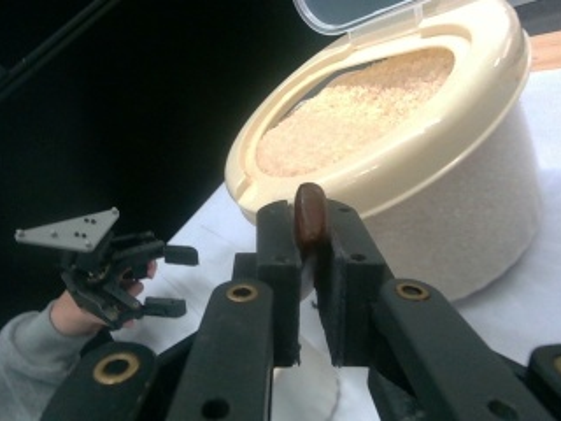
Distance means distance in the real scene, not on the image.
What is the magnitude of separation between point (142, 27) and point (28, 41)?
1.013 feet

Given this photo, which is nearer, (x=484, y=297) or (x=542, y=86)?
(x=484, y=297)

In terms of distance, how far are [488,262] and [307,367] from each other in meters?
0.130

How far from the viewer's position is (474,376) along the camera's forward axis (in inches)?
2.03

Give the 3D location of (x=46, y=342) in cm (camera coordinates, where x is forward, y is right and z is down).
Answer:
(42.3, -26.6, 15.1)

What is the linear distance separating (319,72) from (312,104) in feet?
0.096

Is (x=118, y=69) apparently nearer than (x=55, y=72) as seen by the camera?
No

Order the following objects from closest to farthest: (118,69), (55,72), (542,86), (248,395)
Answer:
(248,395) → (542,86) → (55,72) → (118,69)

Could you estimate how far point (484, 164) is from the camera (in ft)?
0.653

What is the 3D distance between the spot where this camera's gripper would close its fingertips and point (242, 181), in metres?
0.141

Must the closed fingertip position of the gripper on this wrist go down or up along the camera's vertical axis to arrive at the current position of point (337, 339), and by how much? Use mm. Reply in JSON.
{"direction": "down", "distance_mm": 21}

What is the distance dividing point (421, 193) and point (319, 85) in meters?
0.161

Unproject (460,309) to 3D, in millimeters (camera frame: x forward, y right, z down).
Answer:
(267, 125, 69)

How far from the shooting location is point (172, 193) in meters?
1.281

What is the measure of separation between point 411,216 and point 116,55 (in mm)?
1149

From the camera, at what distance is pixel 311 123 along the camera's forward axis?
0.280 metres

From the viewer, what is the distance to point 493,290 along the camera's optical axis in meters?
0.263

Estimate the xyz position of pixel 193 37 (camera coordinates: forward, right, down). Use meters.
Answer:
(1.219, -0.281, -0.558)

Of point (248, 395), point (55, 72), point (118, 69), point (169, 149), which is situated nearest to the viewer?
point (248, 395)

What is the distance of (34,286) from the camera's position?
3.620 feet

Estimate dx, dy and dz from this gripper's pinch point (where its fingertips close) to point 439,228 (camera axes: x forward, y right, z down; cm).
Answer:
(9.8, 8.1, 0.4)

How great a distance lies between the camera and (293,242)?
0.088 m

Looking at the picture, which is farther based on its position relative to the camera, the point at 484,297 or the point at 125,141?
the point at 125,141

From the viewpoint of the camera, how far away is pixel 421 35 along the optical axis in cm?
24.6

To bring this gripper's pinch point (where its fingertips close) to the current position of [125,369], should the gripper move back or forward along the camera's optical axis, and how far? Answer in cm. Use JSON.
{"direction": "back", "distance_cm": 5.5}

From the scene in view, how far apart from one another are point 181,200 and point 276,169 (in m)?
1.113

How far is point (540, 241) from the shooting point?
0.266 m
